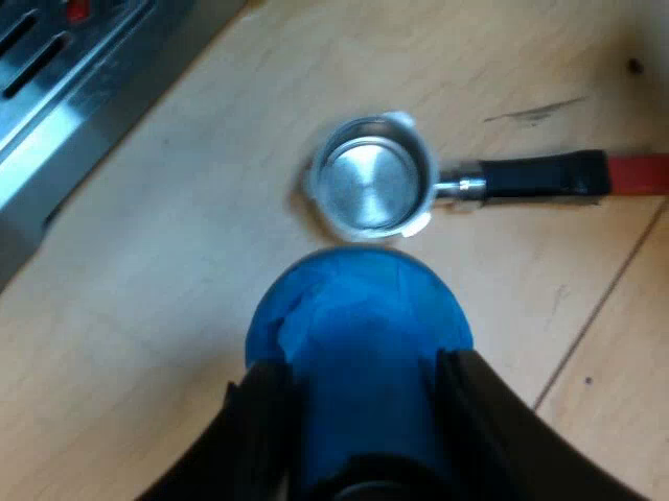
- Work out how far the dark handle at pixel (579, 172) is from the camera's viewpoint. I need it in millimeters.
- 337 mm
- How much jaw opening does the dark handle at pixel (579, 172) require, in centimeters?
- 2.2 cm
